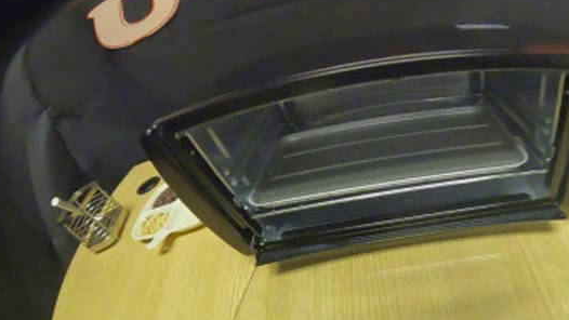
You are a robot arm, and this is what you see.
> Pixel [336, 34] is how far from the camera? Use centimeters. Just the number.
64.6
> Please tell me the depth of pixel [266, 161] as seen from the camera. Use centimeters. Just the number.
38.4
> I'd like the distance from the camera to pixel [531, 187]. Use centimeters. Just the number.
25.3
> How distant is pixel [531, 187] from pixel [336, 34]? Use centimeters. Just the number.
51.1
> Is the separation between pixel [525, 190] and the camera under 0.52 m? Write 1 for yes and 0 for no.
1
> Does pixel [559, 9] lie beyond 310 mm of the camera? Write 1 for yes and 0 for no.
1
